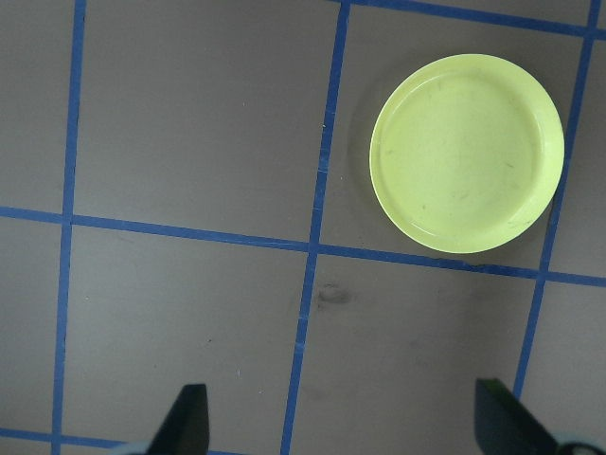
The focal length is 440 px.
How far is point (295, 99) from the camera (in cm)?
42.3
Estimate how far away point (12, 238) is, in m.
0.437
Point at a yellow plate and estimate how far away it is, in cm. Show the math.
Position in the image: (465, 153)
Edges: (466, 54), (466, 253)
Span in pixels = 253 − 54 = 199 px
Physical span ≈ 18.9 cm
Depth = focal length × physical span / span in pixels = 440 × 18.9 / 199 = 41.8 cm
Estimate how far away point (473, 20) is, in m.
0.415
